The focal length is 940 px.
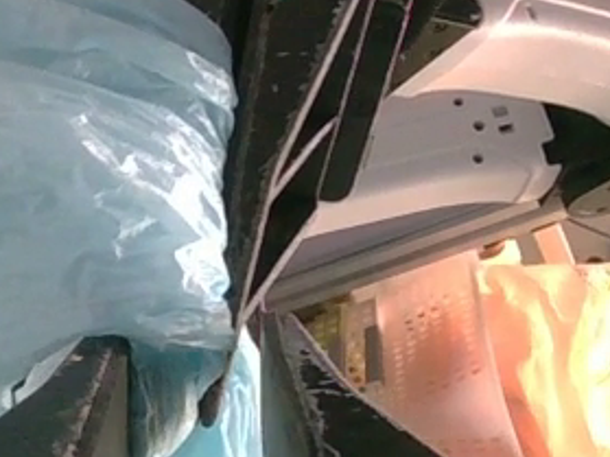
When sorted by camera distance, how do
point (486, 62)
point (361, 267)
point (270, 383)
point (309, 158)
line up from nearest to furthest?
point (270, 383) < point (309, 158) < point (486, 62) < point (361, 267)

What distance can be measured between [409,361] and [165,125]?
711 mm

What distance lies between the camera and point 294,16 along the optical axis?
166mm

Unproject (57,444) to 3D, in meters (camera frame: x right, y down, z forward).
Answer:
(-0.024, 0.021, 0.090)

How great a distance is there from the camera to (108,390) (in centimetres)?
11.1

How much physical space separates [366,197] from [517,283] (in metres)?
0.406

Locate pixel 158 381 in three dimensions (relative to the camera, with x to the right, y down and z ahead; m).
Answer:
(-0.022, 0.023, 0.141)

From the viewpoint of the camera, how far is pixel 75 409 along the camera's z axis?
10.0cm

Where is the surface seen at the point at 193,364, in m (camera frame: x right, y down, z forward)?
(-0.017, 0.020, 0.141)

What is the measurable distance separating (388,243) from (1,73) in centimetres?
76.3

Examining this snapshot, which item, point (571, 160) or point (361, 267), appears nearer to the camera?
point (571, 160)

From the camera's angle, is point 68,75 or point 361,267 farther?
point 361,267

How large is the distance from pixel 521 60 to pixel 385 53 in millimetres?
198

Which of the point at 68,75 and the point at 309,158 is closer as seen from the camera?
the point at 68,75

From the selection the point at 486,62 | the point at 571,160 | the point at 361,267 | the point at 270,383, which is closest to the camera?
the point at 270,383

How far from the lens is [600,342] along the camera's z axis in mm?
825

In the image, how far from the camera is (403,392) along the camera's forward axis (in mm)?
819

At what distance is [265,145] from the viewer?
16.0cm

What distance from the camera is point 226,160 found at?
0.526 ft

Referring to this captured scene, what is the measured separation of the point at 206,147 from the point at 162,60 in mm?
16

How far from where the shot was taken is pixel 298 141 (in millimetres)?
194

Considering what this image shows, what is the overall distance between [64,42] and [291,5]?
0.041 metres

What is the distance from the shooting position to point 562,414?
31.12 inches
